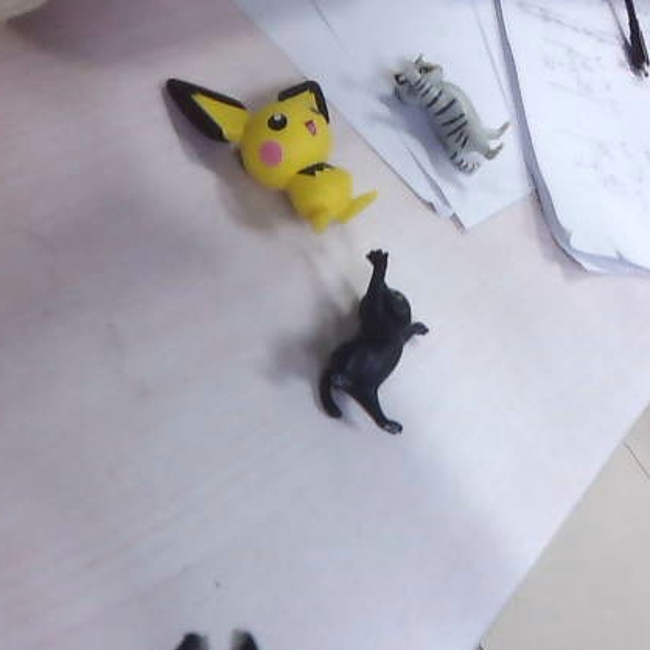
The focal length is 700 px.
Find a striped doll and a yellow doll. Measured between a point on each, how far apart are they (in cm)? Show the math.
Striped doll: pixel (450, 114), depth ≈ 30.9 cm
Yellow doll: pixel (286, 143), depth ≈ 24.5 cm
Gap in the image plane ≈ 7.8 cm
Depth gap = 30.9 - 24.5 = 6.4 cm
Distance = √(gap in the image plane² + depth gap²) = √(7.8² + 6.4²) = 10.1 cm
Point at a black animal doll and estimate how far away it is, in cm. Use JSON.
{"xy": [372, 350], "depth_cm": 23.8}
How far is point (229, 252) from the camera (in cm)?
24.2
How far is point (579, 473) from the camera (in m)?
0.294
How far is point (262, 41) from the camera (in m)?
0.282
